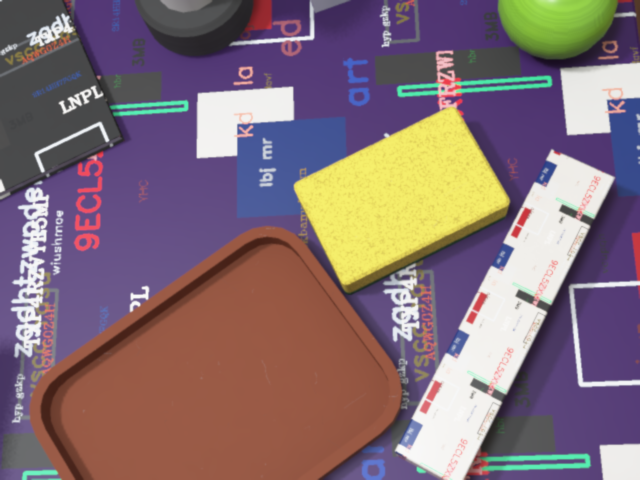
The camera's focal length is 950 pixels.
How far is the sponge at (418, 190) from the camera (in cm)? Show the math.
Real size ≈ 11.3 cm
Opposite edges: (319, 240), (485, 158)
Size in the image = sqrt((485 - 319)^2 + (240 - 158)^2) = 185 px
Distance = focal length * real size / size in the image = 950 * 11.3 / 185 = 58.0 cm
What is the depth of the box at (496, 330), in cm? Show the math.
Real size ≈ 20.2 cm
Opposite edges: (426, 471), (580, 162)
Size in the image = sqrt((580 - 426)^2 + (471 - 162)^2) = 345 px
Distance = focal length * real size / size in the image = 950 * 20.2 / 345 = 55.6 cm
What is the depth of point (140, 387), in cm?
58.8
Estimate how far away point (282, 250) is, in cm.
60.2
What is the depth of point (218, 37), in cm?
63.1
